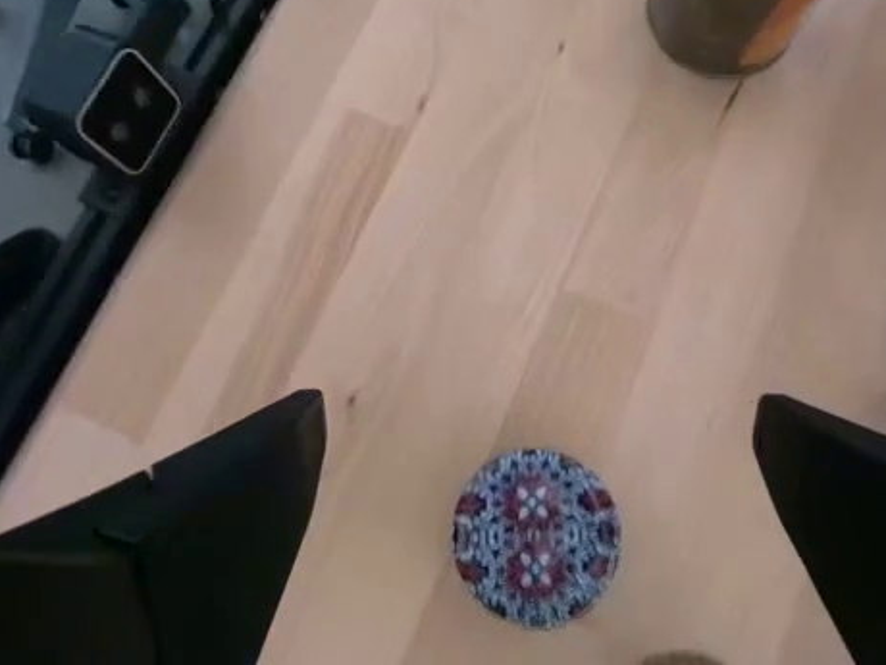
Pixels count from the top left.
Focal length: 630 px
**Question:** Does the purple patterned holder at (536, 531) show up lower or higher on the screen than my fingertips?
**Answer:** lower

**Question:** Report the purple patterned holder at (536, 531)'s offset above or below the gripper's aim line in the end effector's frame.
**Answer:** down 9.6 cm

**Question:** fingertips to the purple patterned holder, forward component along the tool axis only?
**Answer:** 8.8 cm

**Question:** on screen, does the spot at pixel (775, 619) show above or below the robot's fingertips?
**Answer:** below

